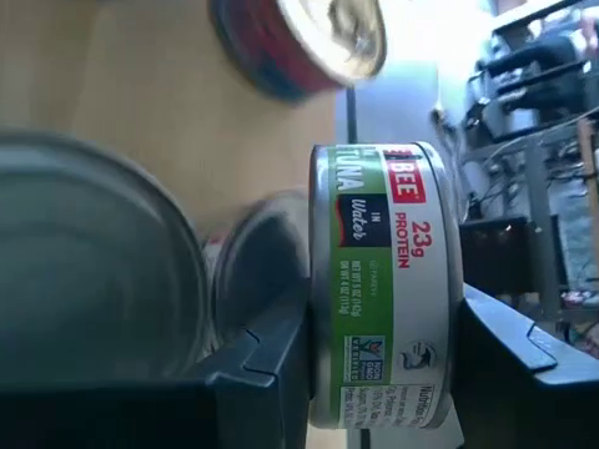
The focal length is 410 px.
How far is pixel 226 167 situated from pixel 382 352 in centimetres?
12.7

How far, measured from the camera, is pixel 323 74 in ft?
0.590

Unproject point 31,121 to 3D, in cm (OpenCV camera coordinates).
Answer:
(-8.3, -3.2, 13.6)

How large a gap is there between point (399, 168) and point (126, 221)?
0.077 meters

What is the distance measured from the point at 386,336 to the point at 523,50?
13.266ft

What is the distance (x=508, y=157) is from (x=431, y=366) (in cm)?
336.0

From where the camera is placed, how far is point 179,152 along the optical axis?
0.561 feet

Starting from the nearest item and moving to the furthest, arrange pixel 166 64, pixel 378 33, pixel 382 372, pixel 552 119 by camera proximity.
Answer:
pixel 382 372 < pixel 166 64 < pixel 378 33 < pixel 552 119

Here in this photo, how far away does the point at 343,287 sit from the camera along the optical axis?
0.082 metres

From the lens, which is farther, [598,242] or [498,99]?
[498,99]

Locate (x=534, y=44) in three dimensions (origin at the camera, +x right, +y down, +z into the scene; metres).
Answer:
(2.004, -1.542, 3.246)

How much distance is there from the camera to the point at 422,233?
8.5 cm

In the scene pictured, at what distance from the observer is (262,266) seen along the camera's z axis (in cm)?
15.0

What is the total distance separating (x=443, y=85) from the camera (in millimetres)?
2961

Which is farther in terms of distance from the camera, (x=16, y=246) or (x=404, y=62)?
(x=404, y=62)

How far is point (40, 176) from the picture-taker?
0.350 feet

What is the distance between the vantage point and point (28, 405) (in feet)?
0.124
